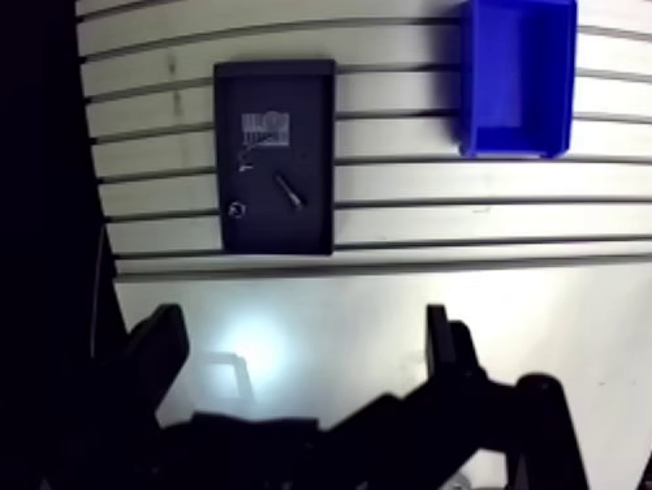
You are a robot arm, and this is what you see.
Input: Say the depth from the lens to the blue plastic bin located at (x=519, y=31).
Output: Approx. 48.1 cm.
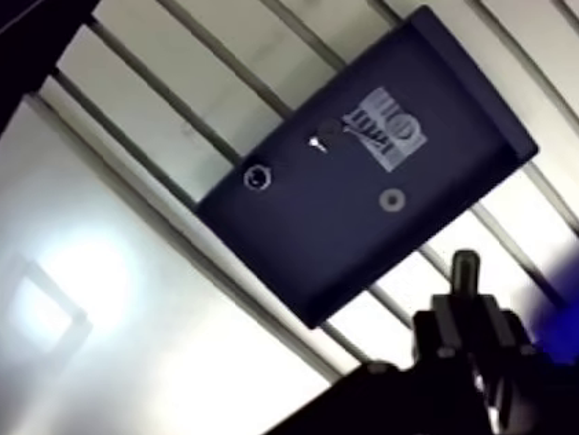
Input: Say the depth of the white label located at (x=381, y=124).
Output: Approx. 35.6 cm.
